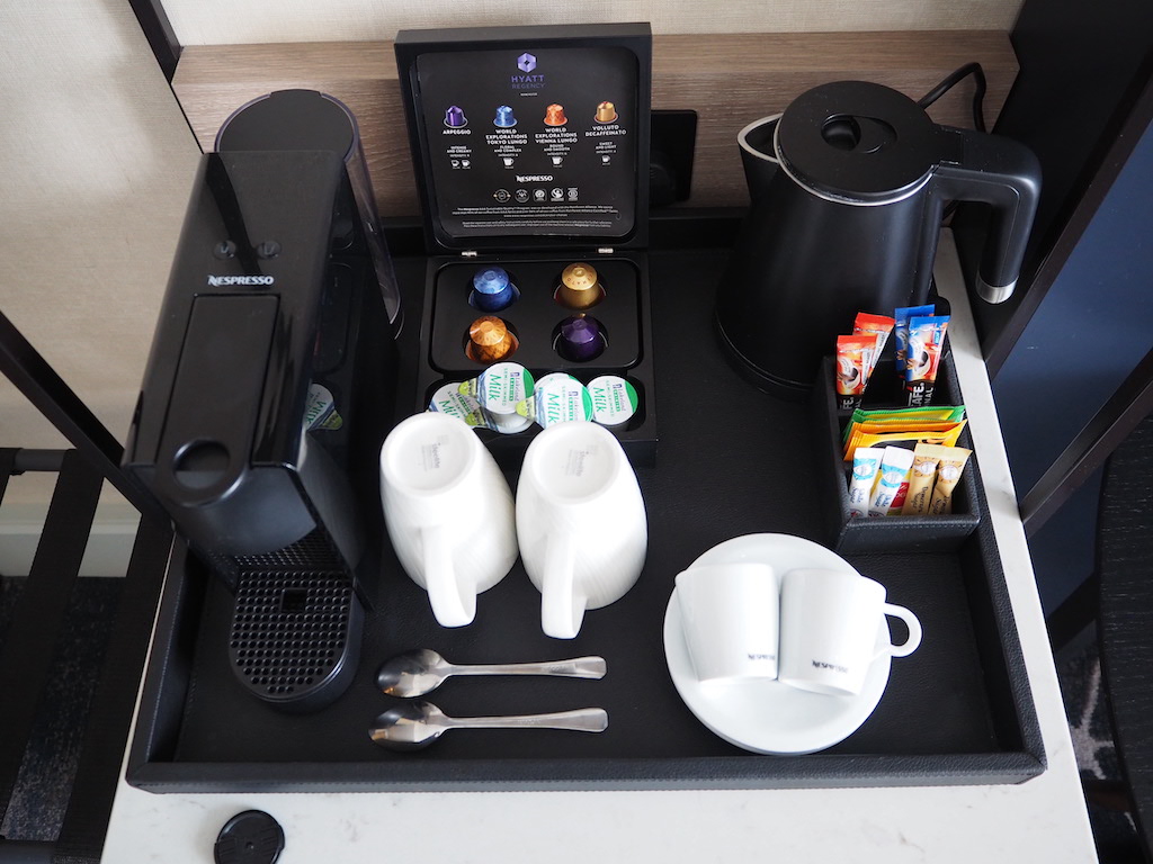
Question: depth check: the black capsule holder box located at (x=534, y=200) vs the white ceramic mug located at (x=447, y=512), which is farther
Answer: The black capsule holder box

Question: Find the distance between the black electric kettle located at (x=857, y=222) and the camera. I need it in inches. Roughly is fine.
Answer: Approximately 31 in

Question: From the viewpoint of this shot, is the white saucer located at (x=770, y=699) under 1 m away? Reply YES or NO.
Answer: YES

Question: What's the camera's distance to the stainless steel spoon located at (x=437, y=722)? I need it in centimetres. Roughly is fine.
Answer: Approximately 77 cm

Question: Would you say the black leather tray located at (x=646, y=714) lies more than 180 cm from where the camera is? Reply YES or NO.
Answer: NO

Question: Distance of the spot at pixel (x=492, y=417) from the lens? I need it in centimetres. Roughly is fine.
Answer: Approximately 83 cm

